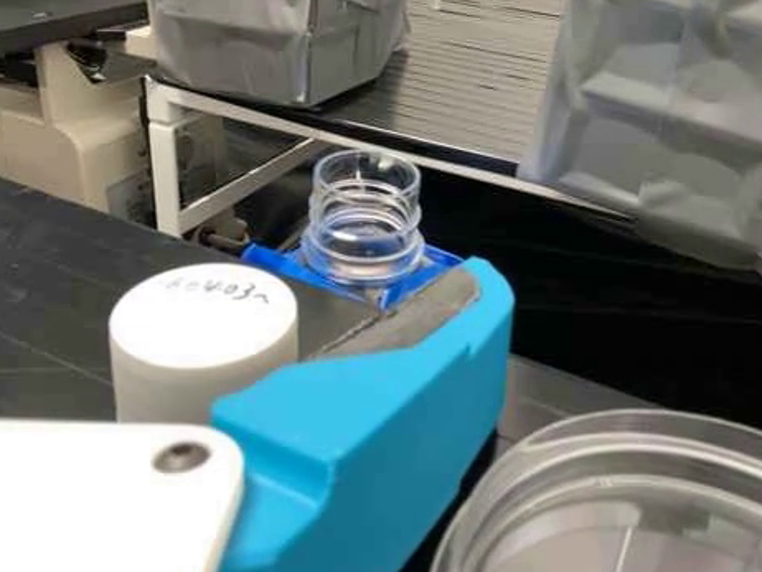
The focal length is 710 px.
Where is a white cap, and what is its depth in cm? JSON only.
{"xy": [200, 332], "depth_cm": 14.2}
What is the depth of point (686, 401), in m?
0.45
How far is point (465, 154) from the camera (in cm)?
31.9
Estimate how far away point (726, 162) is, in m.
0.24
